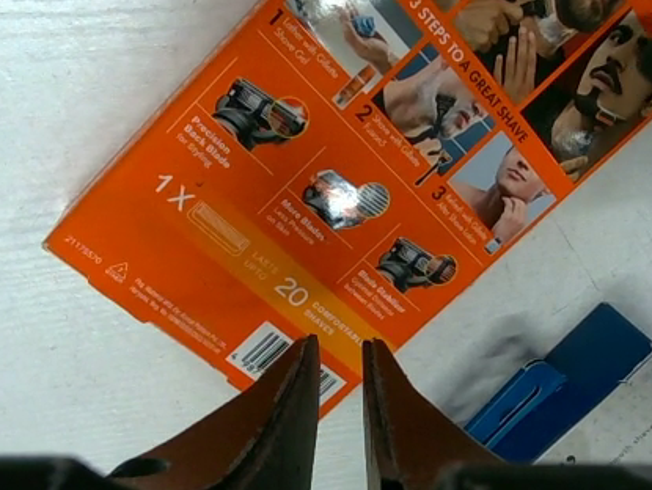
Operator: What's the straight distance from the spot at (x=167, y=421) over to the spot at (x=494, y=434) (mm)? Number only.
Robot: 118
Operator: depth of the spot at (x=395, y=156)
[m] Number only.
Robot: 0.168
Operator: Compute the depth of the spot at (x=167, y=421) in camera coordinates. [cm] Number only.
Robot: 22.1
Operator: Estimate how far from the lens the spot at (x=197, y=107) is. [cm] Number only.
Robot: 15.8
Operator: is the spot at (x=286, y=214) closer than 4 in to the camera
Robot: no
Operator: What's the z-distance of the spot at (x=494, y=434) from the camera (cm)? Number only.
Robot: 21.8
